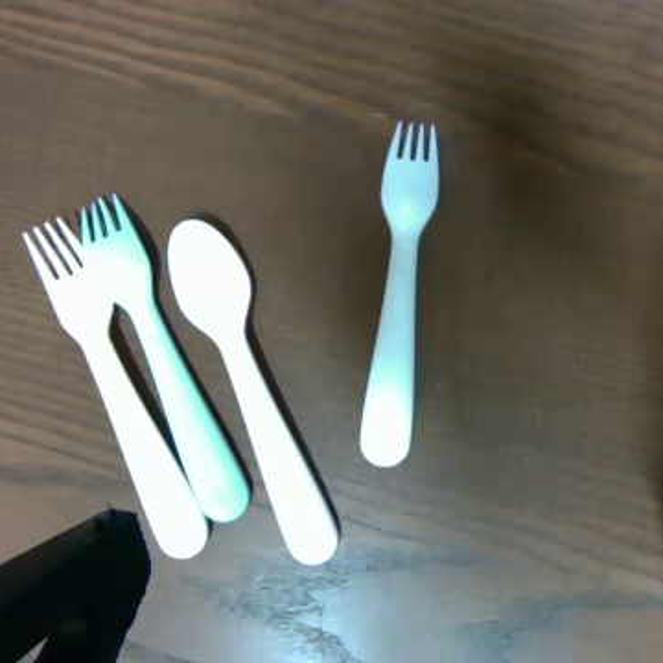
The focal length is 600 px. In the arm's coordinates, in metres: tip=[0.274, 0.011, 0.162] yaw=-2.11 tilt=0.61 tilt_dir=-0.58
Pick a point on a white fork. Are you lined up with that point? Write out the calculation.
White fork: at (413, 159)
Where the gripper would land if it went straight down: (400, 467)
Gap right in the picture: about 0.004 m
Gap up in the picture: about 0.142 m
Picture right, in the arm's axes = (cos(yaw), sin(yaw)) = (cos(-2.11), sin(-2.11)) = (-0.513, -0.858)
Picture up, in the arm's axes = (-sin(yaw), cos(yaw)) = (0.858, -0.513)
Move = gap right * picture right + gap up * picture up = 0.004 * (-0.513, -0.858) + 0.142 * (0.858, -0.513) = (0.120, -0.076) m
Goal = tip + move = (0.274, 0.011) + (0.120, -0.076) = (0.394, -0.065) m
Length of the move = sqrt(0.120^2 + (-0.076)^2) = 0.142 m
Lined up (within 0.02 m)? 0.142 >= 0.02, so no
